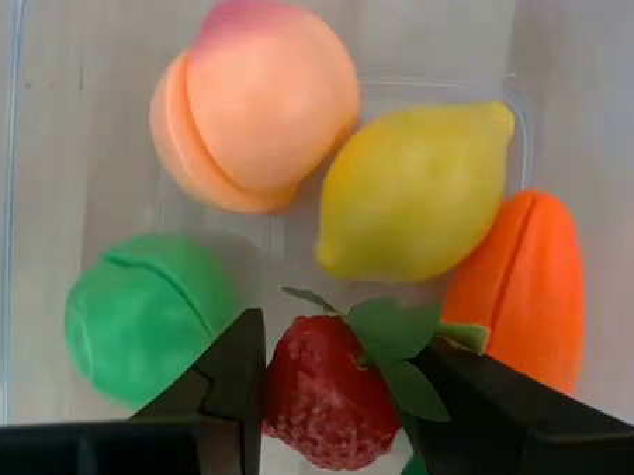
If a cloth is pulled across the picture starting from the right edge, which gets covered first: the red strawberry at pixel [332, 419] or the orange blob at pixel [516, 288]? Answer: the orange blob
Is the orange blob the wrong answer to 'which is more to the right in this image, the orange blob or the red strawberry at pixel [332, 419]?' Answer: no
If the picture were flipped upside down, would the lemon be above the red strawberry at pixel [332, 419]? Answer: no
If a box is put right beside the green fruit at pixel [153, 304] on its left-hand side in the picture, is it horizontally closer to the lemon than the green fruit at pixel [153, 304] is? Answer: no
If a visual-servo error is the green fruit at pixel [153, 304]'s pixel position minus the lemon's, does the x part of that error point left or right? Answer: left
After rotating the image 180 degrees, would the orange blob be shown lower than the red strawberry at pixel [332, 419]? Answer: yes
